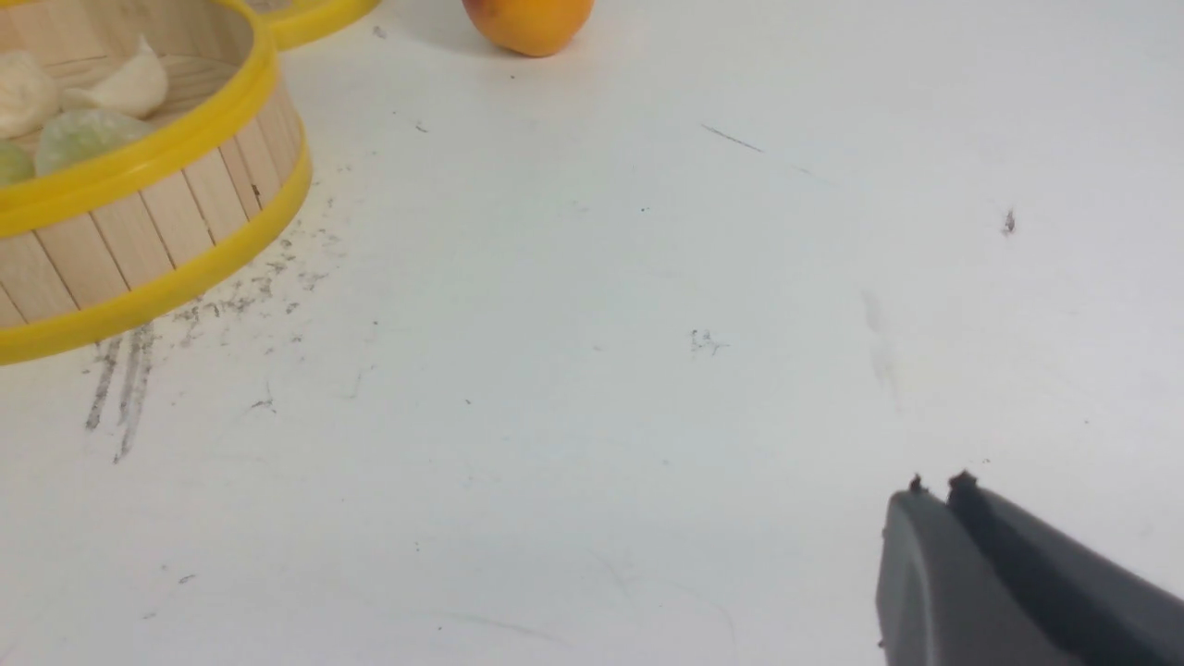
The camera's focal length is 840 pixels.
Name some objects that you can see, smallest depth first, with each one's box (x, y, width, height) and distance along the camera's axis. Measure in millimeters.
yellow bamboo steamer basket: [0, 0, 312, 364]; 315 mm
green dumpling: [34, 109, 121, 68]; 341 mm
green dumpling: [0, 141, 34, 47]; 343 mm
white dumpling: [62, 35, 106, 83]; 393 mm
white dumpling: [0, 51, 59, 88]; 394 mm

